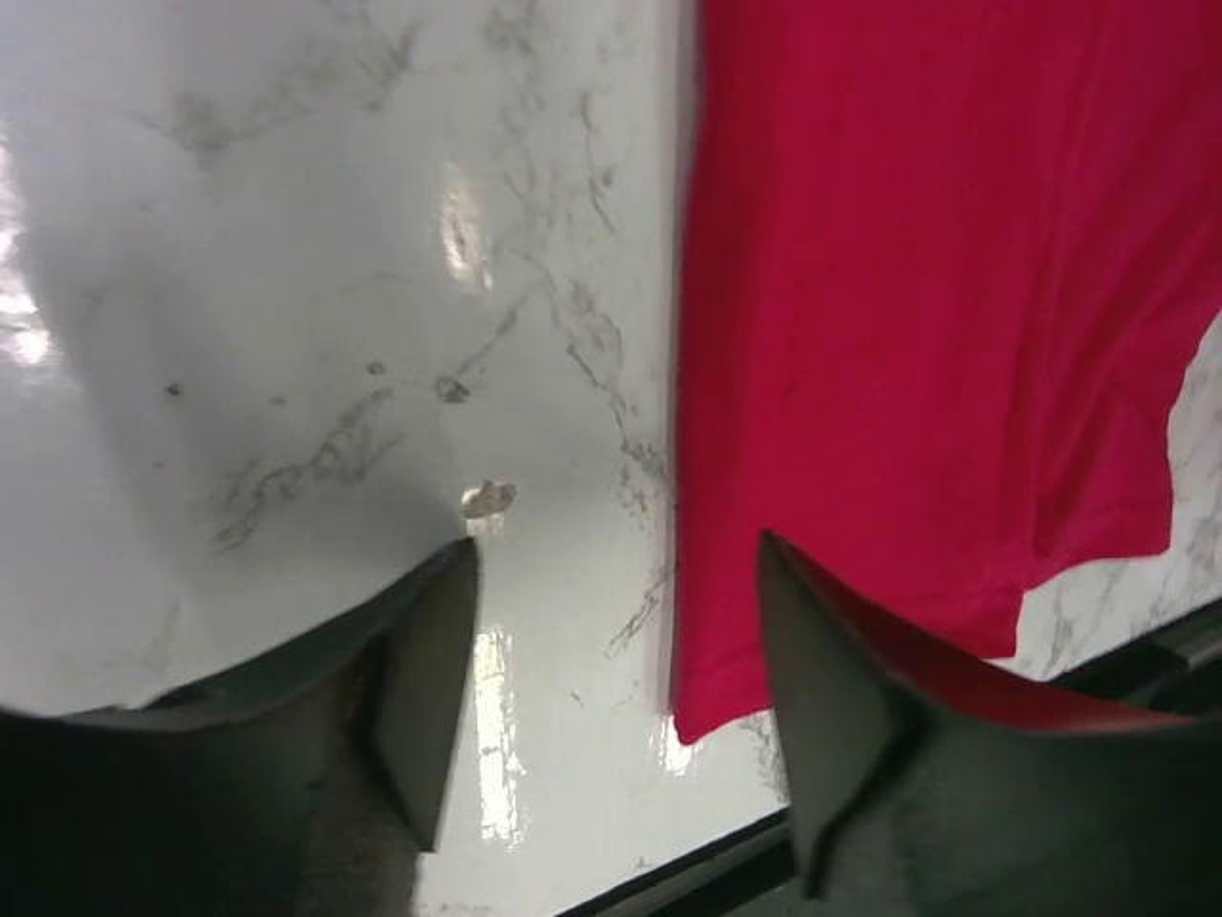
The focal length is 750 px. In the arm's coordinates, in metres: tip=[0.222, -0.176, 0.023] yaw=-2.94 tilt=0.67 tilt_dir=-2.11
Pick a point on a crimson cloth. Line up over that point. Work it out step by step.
Crimson cloth: pixel (951, 253)
Where the gripper would land: (578, 521)
Offset right in the picture ≈ 0.098 m
Offset up in the picture ≈ 0.050 m
Picture right, in the arm's axes = (cos(yaw), sin(yaw)) = (cos(-2.94), sin(-2.94)) = (-0.980, -0.200)
Picture up, in the arm's axes = (-sin(yaw), cos(yaw)) = (0.200, -0.980)
Move = offset right × picture right + offset up × picture up = 0.098 × (-0.980, -0.200) + 0.050 × (0.200, -0.980) = (-0.086, -0.069) m
New position = tip + move = (0.222, -0.176) + (-0.086, -0.069) = (0.136, -0.245) m
Length of the move = √((-0.086)² + (-0.069)²) = 0.110 m
Lined up to begin with (within 0.02 m)? 0.110 ≥ 0.02, so no
